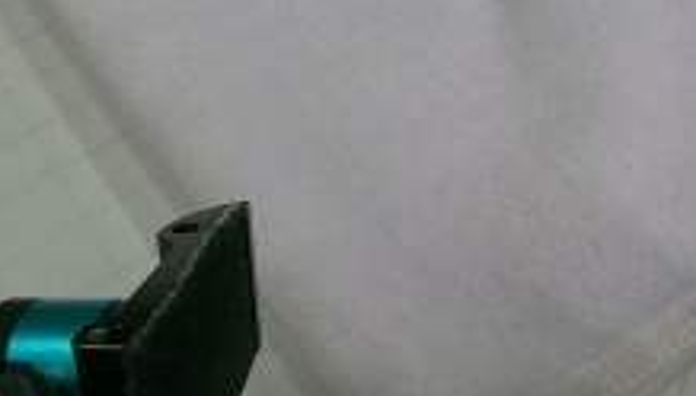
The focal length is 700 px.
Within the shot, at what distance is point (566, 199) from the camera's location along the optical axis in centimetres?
15.9

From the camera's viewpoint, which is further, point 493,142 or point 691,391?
point 493,142

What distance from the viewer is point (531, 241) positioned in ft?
0.503

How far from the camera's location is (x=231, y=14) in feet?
0.706

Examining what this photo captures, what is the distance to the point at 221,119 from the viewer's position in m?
0.188

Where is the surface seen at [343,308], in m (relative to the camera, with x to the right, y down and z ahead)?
(-0.001, 0.024, 0.149)

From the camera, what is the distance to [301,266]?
15.7 cm

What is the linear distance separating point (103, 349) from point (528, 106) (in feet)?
0.445

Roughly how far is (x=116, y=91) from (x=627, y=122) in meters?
0.138

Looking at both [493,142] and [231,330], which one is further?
[493,142]

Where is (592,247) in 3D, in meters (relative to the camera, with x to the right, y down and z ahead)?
(0.055, 0.011, 0.150)

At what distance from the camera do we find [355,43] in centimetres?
20.1

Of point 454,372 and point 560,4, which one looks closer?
point 454,372

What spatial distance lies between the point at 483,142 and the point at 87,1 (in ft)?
0.446

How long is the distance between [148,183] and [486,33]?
10.1 centimetres

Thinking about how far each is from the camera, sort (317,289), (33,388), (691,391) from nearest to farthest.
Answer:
1. (33,388)
2. (691,391)
3. (317,289)

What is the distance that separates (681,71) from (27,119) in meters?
0.177

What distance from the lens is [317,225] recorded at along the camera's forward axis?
163mm

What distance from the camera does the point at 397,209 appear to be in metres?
0.163

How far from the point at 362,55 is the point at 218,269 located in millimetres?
117

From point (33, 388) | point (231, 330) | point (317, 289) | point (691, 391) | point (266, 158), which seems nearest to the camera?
point (33, 388)

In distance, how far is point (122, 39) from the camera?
214mm

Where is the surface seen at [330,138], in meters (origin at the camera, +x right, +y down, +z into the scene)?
(-0.004, -0.015, 0.180)
